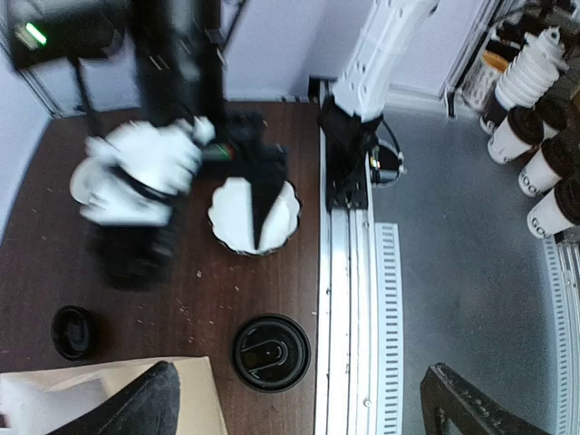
**Question:** In the approach direction, what's the distance between the fingertips and the round black lid @ <270, 349>?
**Answer:** About 6.2 inches along the axis.

